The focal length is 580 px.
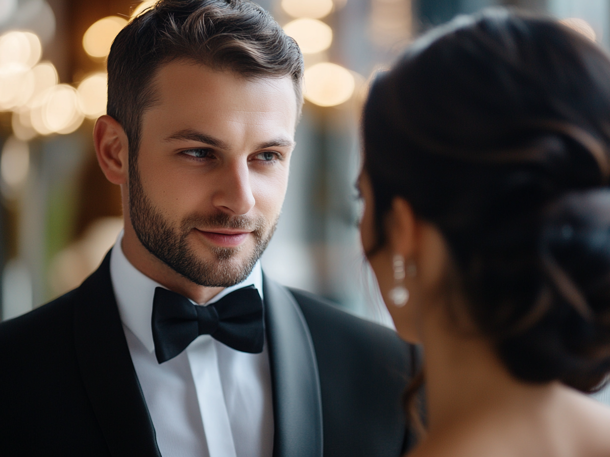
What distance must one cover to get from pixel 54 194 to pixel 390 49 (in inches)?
193

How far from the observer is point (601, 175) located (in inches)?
33.0

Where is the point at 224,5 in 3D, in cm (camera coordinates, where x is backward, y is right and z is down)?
(-162, -22, -62)

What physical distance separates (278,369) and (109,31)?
13.9 ft

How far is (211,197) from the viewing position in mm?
1494

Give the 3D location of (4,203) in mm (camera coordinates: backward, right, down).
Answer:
(-5349, -2787, -229)

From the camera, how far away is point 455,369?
0.96 meters

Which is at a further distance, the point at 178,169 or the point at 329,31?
the point at 329,31

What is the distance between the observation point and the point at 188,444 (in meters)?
1.35

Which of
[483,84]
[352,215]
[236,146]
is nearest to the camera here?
[483,84]

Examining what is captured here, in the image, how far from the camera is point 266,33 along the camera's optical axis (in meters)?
1.59

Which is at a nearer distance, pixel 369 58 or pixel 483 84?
pixel 483 84

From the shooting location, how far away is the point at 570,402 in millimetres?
939

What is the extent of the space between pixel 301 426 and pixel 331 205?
15.2 ft

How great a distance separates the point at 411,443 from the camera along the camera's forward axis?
151 centimetres

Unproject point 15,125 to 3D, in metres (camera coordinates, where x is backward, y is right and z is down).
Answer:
(-5.12, -2.57, -0.91)

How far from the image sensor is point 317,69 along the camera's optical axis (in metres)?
5.06

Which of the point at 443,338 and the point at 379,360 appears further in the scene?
the point at 379,360

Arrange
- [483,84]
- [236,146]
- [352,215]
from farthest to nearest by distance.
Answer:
[352,215], [236,146], [483,84]

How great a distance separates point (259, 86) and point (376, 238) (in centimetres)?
66

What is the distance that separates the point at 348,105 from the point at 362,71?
0.40 metres

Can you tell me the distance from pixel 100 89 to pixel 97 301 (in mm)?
3841

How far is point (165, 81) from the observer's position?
1.51 m
